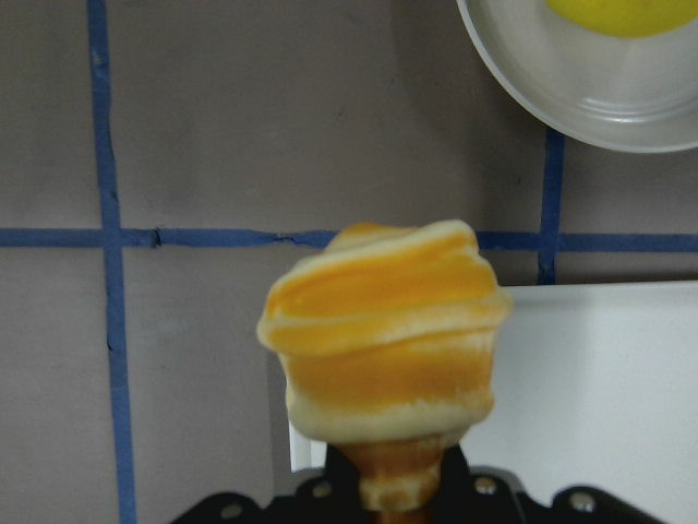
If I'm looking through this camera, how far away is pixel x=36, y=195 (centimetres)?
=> 27.0 centimetres
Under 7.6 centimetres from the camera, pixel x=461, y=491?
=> Nope
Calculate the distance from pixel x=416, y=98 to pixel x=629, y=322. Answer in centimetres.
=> 16.9 centimetres
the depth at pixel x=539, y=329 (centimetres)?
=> 28.0 centimetres
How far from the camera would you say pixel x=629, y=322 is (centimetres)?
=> 28.0 centimetres
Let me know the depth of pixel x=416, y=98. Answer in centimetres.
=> 26.4 centimetres
